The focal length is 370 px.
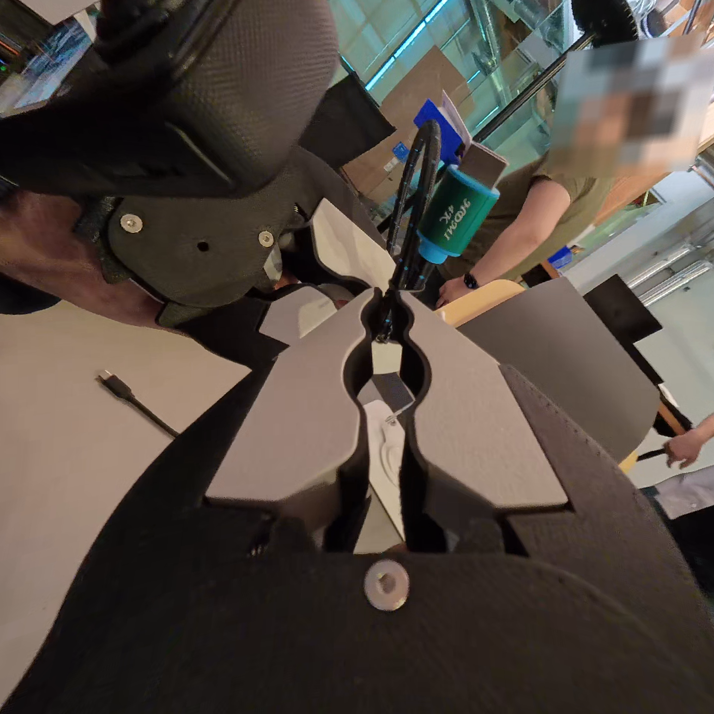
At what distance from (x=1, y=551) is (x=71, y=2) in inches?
39.21

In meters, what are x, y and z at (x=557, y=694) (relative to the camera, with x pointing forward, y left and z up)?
(0.042, -0.023, -0.037)

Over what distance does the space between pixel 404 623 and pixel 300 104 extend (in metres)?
0.083

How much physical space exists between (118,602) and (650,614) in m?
0.073

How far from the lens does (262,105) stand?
0.199 feet

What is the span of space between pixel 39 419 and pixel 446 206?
34.6 cm

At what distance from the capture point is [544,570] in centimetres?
5.2

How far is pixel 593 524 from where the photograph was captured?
0.197ft

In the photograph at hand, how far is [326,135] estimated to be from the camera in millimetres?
1270

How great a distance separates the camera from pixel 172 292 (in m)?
0.128

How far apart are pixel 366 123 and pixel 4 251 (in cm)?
133.6

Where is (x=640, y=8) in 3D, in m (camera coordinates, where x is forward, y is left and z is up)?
(2.320, -2.051, 2.521)

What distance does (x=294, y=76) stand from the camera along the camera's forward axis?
0.063 m

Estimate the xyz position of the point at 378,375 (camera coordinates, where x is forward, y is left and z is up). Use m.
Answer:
(0.757, -0.051, -0.032)

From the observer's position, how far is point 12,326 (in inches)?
13.13

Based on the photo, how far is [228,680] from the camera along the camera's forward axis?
46 mm

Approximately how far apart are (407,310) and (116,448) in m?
0.322

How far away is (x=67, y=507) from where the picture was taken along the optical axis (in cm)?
29.5
